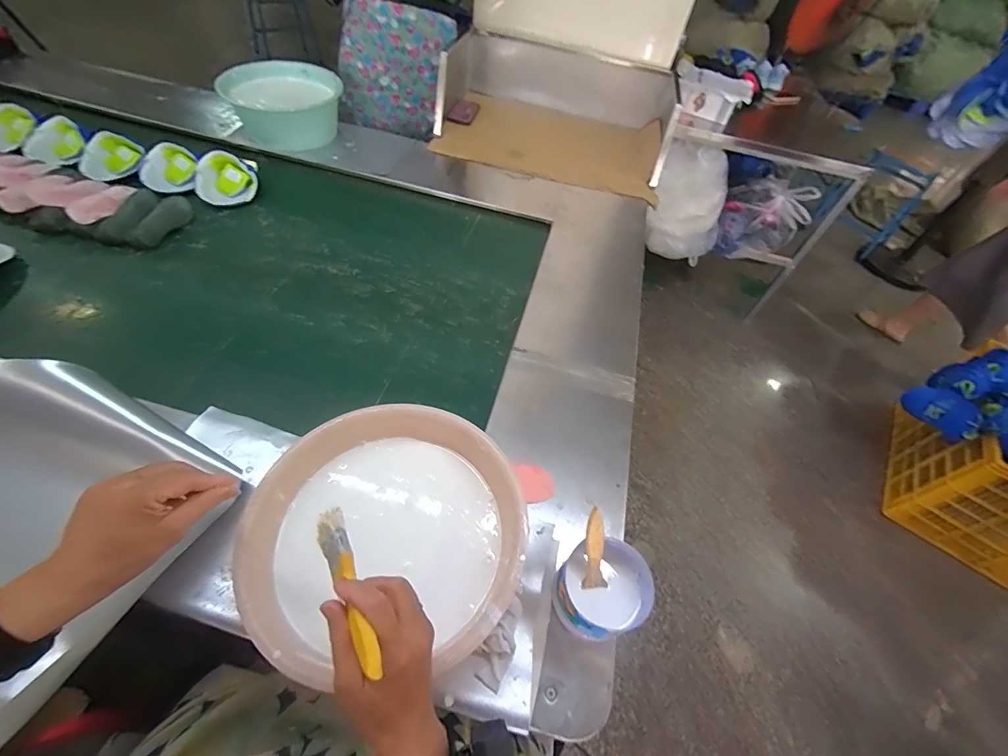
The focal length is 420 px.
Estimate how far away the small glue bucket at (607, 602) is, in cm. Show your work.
Edge pixels: (606, 537), (606, 639)
Physical size ~ 12.7 cm
Size in pixels = 639 - 537 = 102 px
Depth = focal length * physical size / size in pixels = 420 * 12.7 / 102 = 52.3 cm
